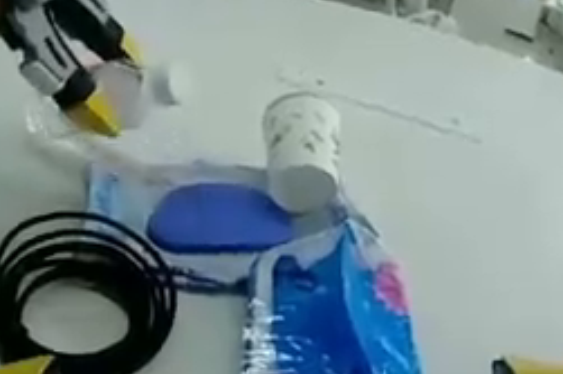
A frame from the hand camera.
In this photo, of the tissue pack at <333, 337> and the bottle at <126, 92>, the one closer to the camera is the tissue pack.
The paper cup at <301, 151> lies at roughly 35.6 centimeters from the camera.
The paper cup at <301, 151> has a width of 5.8 centimeters.
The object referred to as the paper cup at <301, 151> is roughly 10.2 centimeters long.
